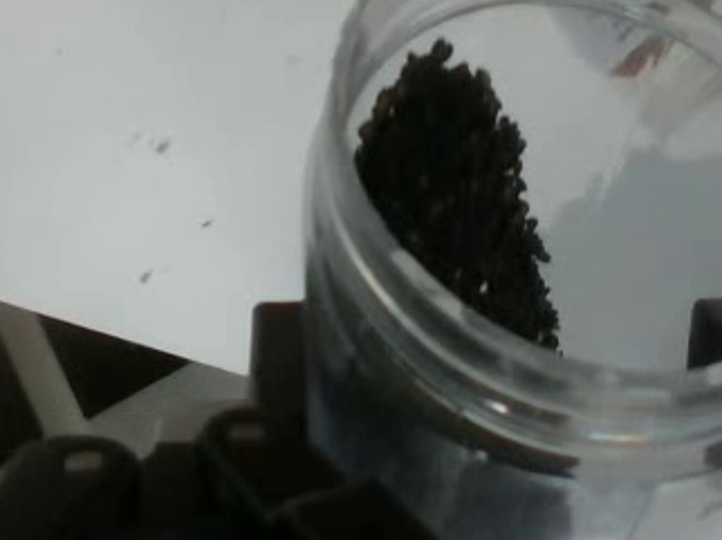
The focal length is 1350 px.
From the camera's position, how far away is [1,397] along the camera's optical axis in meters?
1.307

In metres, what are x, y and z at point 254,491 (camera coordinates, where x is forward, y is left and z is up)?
(0.129, 0.010, -0.021)

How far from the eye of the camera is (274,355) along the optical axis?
16.7 centimetres

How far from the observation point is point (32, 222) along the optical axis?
0.524 metres

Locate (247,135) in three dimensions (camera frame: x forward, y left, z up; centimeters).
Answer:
(54.7, 4.6, 5.5)

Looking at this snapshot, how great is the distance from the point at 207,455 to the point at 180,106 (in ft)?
1.204

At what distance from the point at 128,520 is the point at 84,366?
1.250 meters

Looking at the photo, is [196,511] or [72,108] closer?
[196,511]

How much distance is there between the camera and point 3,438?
1.310 m

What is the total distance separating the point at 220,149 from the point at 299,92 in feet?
0.132

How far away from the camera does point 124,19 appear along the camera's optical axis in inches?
16.66

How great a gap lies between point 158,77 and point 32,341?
2.764 ft

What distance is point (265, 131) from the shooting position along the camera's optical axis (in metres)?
0.551

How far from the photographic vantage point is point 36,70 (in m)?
0.425

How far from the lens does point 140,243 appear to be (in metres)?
0.595

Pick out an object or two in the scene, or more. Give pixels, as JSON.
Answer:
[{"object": "clear jar", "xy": [604, 202]}]
